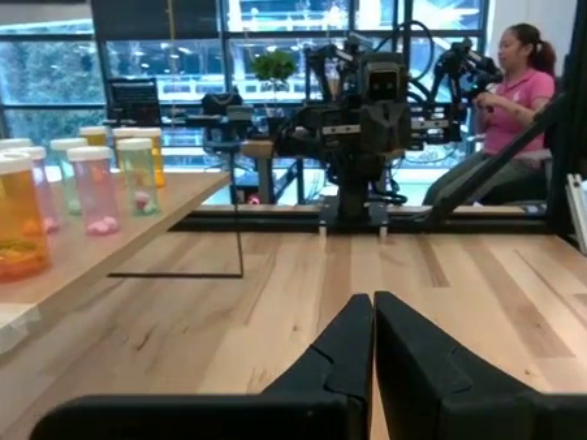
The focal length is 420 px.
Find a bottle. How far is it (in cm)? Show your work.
Pixel: (87, 156)
Edges: (88, 147), (100, 235)
Apparent size = √((100 − 88)² + (235 − 147)²) = 89 px
Actual size ≈ 6.2 cm
Distance = focal length × actual size / apparent size = 420 × 6.2 / 89 = 29.3 cm
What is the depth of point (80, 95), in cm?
430.4
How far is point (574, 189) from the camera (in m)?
0.70
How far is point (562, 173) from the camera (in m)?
0.71
